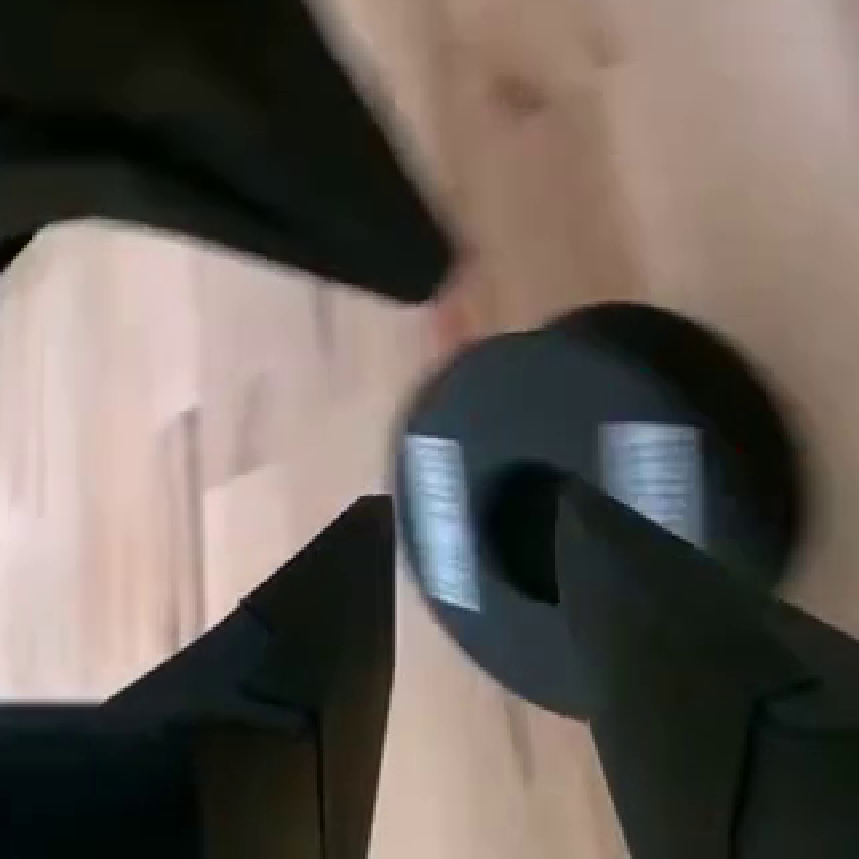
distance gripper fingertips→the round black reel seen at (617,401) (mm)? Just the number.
44

